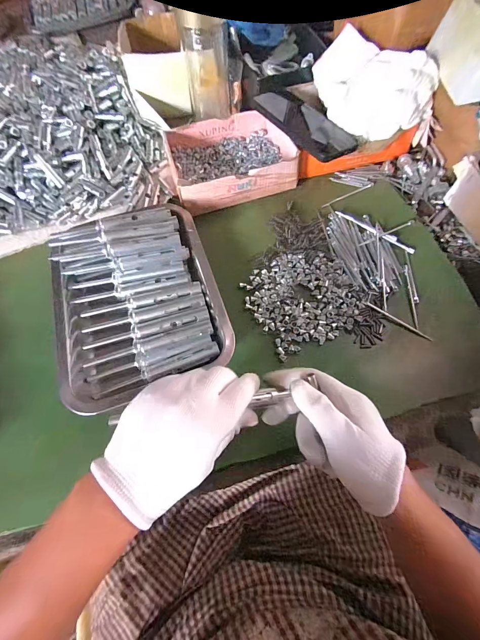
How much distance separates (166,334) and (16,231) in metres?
0.313

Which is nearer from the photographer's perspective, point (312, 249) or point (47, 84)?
point (312, 249)

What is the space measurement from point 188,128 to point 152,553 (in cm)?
59.3

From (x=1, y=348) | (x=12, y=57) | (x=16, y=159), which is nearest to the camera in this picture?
(x=1, y=348)

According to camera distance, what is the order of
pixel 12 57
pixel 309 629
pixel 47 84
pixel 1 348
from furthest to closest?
pixel 12 57
pixel 47 84
pixel 1 348
pixel 309 629

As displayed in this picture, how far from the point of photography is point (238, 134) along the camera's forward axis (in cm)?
47.9

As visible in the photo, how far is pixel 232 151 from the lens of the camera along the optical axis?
1.559ft

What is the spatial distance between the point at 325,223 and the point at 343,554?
42.1cm

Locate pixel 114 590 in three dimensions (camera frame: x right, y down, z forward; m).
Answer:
(-0.149, 0.321, 0.350)

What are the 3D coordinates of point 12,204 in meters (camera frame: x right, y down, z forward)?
(-0.345, -0.175, 0.447)

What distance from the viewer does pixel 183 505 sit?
0.407 meters

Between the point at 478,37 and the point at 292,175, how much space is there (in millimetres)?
232

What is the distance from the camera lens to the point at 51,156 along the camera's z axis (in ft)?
1.458

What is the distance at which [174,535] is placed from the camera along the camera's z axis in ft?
1.290

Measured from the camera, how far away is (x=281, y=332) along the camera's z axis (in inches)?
13.89

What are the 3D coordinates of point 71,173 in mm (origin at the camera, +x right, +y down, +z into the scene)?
(-258, -224, 451)

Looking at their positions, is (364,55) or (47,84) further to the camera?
(47,84)

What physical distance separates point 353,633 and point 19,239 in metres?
0.584

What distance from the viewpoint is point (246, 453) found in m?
0.299

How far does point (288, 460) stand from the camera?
0.993 feet

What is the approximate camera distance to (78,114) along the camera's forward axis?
1.582 ft

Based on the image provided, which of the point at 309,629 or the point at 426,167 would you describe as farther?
the point at 426,167

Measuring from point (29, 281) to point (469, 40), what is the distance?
0.614 metres
